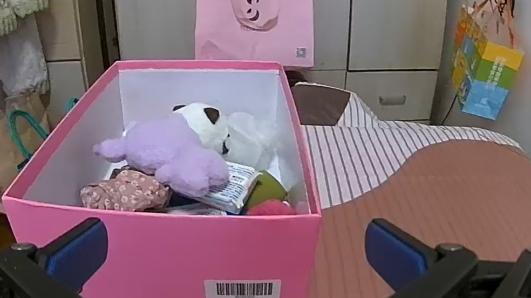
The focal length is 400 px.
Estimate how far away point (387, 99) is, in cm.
129.0
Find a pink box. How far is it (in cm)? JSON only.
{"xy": [163, 268], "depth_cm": 24.1}
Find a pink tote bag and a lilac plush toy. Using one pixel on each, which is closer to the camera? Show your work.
Pink tote bag: pixel (250, 18), depth: about 103.5 cm
Lilac plush toy: pixel (166, 149), depth: about 34.2 cm
Depths: 34.2 < 103.5
Answer: lilac plush toy
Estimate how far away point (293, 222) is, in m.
0.22
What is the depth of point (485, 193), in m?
0.41
